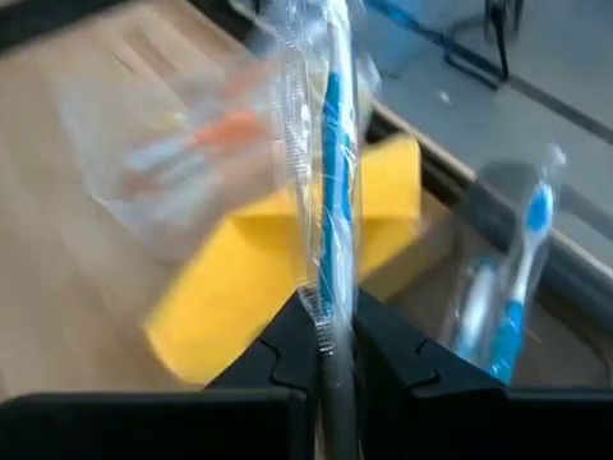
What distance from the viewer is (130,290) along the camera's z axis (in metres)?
0.289

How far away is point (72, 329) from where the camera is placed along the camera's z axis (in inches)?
10.77

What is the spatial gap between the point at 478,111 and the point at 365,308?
5.899ft

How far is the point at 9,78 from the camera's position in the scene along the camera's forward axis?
43.1 cm

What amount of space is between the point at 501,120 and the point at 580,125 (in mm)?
296

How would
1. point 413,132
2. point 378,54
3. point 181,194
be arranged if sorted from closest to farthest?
point 181,194 < point 413,132 < point 378,54

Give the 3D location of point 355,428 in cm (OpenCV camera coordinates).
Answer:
(1.0, 3.9, 8.2)

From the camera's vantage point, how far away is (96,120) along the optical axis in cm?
39.0

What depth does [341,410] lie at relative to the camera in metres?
0.081

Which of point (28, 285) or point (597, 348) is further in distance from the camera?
point (28, 285)

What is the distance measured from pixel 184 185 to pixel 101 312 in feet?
0.348

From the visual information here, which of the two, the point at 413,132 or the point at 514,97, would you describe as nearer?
the point at 413,132

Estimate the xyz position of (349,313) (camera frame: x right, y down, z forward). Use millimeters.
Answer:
(9, 18, 87)

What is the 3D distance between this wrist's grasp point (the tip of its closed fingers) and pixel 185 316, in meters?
0.158

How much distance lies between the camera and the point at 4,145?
1.228ft

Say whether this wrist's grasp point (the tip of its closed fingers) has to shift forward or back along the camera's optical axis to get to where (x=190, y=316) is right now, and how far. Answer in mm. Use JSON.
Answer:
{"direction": "forward", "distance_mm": 135}

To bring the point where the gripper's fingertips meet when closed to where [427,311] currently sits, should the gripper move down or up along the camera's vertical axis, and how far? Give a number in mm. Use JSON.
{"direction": "down", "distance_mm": 35}

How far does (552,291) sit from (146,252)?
0.283m

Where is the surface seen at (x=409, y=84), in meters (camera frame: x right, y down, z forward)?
(0.441, -0.623, 1.787)

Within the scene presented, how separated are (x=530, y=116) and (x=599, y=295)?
164.6 cm

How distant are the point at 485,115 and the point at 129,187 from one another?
1.641 meters

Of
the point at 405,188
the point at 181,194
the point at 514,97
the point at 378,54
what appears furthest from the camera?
the point at 378,54

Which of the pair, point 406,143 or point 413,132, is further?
point 413,132

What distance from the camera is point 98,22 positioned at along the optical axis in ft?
1.592

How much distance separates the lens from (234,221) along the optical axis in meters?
0.278

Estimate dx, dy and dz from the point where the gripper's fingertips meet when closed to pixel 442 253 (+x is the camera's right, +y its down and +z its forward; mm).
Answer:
(88, -2, 182)

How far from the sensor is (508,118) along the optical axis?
1651 mm
